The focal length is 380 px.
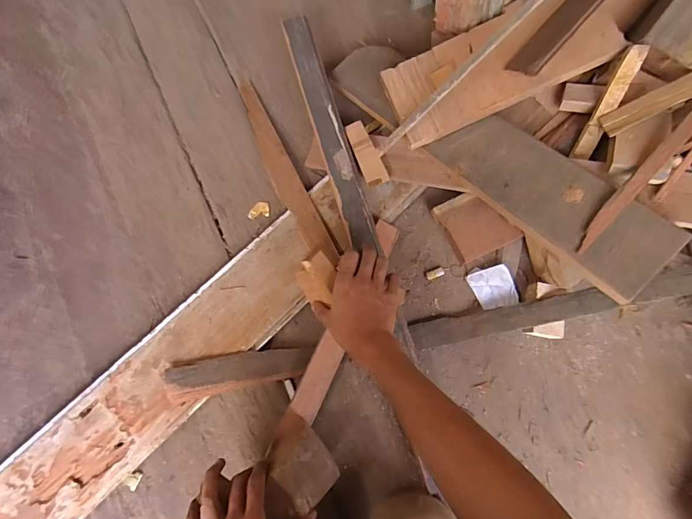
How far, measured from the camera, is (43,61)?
688 mm

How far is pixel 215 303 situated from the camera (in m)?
0.563

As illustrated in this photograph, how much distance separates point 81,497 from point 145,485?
0.255 ft

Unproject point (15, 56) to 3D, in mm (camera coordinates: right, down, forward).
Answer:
(-614, -377, 694)

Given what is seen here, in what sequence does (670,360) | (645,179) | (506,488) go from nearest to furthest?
1. (506,488)
2. (645,179)
3. (670,360)

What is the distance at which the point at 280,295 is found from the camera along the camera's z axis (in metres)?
0.568

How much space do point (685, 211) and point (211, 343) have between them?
0.649m

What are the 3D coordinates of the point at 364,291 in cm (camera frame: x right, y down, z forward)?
(2.2, 3.9, 46.2)

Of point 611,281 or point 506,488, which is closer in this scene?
point 506,488

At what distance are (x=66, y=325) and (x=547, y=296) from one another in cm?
72.6

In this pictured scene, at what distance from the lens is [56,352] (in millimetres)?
564

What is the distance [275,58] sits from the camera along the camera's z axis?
2.275ft

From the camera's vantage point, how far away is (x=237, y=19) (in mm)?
712

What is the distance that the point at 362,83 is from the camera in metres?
0.625

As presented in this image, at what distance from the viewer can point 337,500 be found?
520 mm

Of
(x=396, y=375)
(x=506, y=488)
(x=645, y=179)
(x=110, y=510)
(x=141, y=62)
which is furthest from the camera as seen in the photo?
(x=141, y=62)

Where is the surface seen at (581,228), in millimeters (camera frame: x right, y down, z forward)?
(292, -39, 467)

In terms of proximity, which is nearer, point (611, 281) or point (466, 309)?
point (611, 281)

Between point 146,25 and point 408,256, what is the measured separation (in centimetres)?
65.2

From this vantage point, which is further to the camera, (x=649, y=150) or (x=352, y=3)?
(x=352, y=3)

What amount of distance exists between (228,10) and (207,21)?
0.046 metres

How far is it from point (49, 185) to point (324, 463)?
62.5 cm

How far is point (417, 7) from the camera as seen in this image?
2.234ft
